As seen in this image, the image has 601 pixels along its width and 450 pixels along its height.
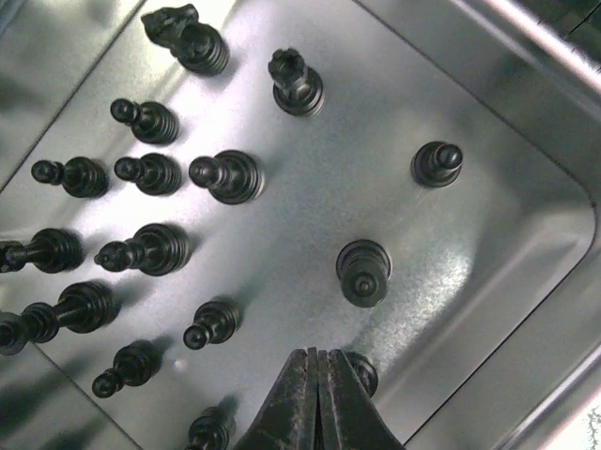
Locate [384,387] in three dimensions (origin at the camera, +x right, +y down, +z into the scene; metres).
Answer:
(0.031, 0.060, 0.149)

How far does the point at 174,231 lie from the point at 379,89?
0.301 feet

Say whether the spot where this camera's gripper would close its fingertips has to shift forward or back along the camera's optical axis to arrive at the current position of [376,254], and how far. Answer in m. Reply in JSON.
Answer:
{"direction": "forward", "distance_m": 0.044}

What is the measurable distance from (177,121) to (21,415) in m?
0.122

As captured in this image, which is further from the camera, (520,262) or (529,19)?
(520,262)

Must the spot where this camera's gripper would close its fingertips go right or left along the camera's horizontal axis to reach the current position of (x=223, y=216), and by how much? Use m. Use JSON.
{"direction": "left", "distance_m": 0.033}

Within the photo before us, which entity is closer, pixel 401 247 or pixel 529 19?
pixel 529 19

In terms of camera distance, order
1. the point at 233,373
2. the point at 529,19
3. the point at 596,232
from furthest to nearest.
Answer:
1. the point at 233,373
2. the point at 596,232
3. the point at 529,19

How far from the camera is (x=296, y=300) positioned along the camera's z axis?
15.3 centimetres

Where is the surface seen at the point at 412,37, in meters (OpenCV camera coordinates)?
(0.039, -0.065, 0.139)

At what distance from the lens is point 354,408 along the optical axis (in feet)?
0.207

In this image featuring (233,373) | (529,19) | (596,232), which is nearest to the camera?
(529,19)

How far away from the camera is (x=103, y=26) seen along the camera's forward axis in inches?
6.21

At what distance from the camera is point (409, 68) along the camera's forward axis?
144 millimetres

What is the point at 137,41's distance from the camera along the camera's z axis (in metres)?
0.158

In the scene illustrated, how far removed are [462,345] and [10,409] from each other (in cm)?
16.3

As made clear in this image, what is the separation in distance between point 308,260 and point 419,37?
8.7 cm

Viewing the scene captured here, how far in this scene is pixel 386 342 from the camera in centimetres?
14.8

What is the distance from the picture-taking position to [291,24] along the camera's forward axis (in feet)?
0.491

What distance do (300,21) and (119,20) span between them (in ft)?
0.234

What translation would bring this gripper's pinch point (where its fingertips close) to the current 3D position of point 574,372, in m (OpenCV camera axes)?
(0.063, 0.002, 0.001)

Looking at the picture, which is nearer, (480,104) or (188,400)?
(480,104)

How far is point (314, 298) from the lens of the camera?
0.152 meters

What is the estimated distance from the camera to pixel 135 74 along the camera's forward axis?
159 millimetres

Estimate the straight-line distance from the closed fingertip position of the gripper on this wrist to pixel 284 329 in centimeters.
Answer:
6.0

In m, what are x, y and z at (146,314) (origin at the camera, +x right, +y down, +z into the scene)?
(-0.061, 0.036, 0.162)

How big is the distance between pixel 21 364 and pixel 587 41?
0.781 feet
